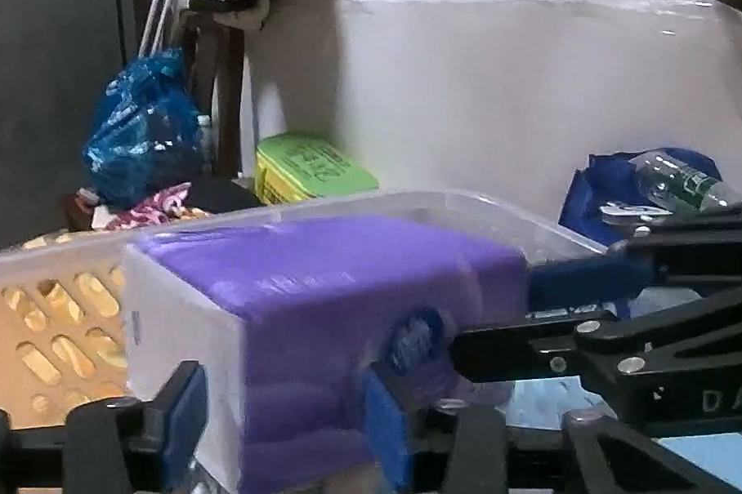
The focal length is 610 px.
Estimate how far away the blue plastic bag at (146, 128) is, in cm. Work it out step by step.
Real size: about 32.0 cm
Edge pixels: (82, 148), (200, 112)
Apparent size = sqrt((200 - 82)^2 + (148 - 112)^2) = 123 px
Distance from the camera = focal length * real size / apparent size = 610 * 32.0 / 123 = 158.7 cm
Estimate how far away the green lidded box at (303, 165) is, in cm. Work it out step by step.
Real size: about 20.2 cm
Edge pixels: (254, 173), (352, 159)
Apparent size = sqrt((352 - 254)^2 + (173 - 159)^2) = 99 px
Distance from the camera = focal length * real size / apparent size = 610 * 20.2 / 99 = 124.5 cm
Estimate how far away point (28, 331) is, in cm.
23.8
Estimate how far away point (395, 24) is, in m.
1.05
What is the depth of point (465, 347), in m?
0.18
